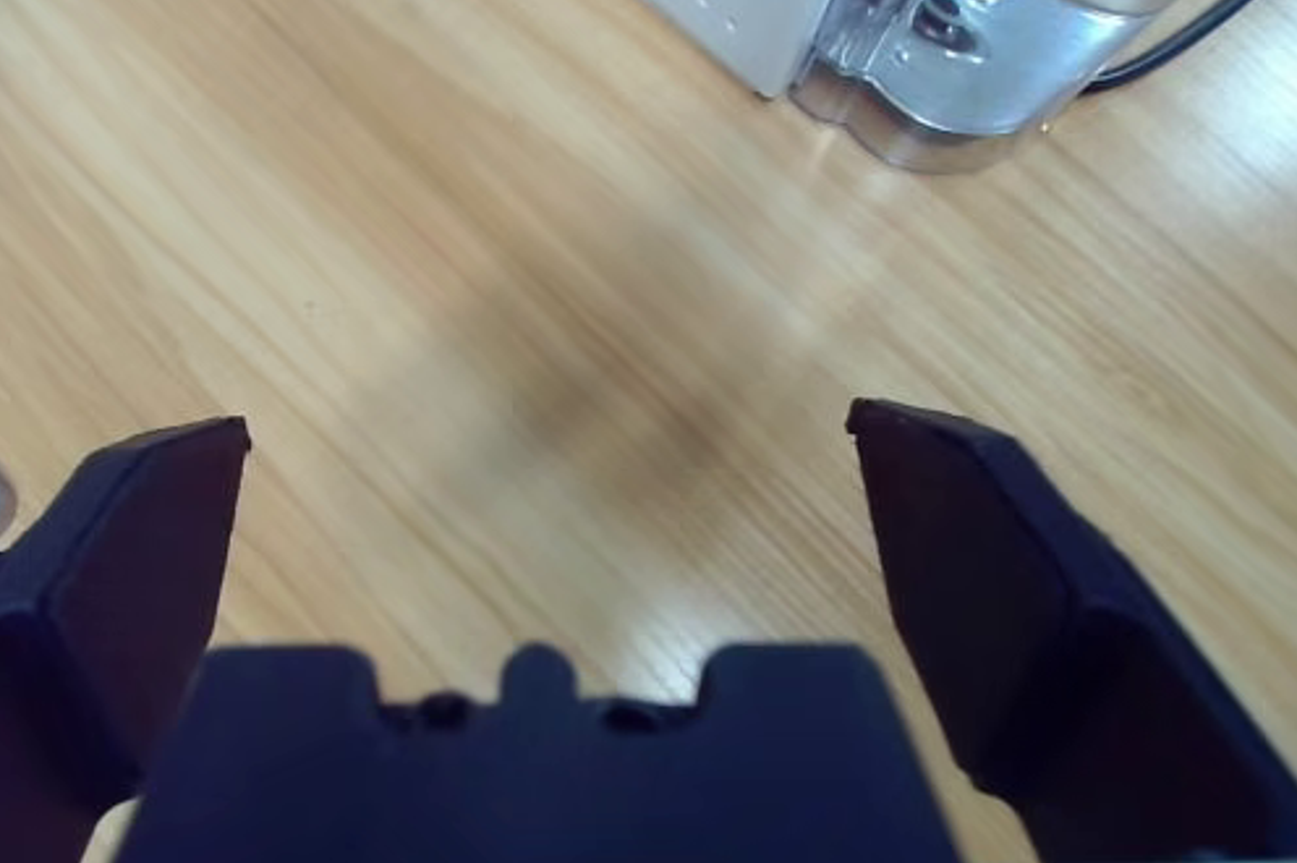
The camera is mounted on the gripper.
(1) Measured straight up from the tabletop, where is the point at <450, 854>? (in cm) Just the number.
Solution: 19.5
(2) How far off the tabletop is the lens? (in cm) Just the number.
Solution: 24.5
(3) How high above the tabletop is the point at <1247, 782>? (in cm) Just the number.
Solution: 17.8
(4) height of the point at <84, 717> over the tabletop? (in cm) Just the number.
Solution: 16.4
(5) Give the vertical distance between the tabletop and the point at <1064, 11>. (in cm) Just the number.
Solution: 7.5
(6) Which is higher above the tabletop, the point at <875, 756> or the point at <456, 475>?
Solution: point at <875, 756>
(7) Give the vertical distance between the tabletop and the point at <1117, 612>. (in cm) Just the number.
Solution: 16.6
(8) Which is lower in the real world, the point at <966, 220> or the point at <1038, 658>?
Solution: point at <966, 220>
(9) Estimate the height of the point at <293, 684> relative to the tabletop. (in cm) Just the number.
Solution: 18.5
